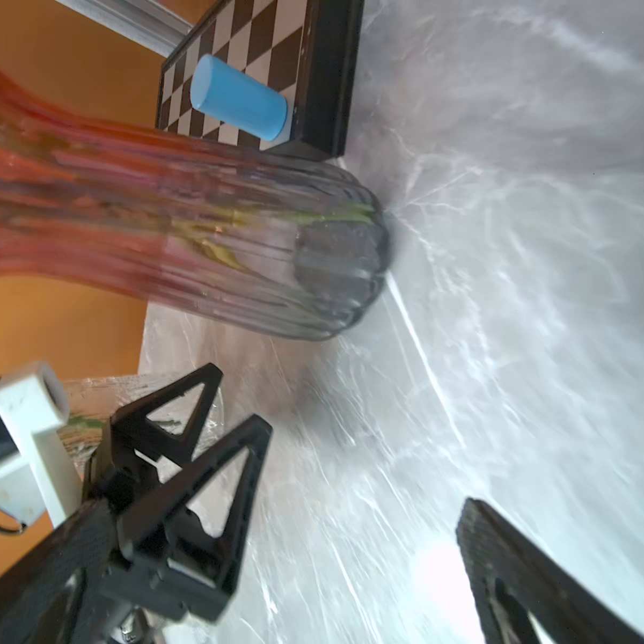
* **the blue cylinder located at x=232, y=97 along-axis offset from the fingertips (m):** 0.190
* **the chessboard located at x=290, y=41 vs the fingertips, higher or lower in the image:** higher
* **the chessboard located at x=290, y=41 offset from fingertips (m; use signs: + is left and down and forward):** [-0.002, -0.133, +0.235]
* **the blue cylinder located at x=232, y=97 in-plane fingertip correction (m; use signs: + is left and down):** [+0.033, -0.100]
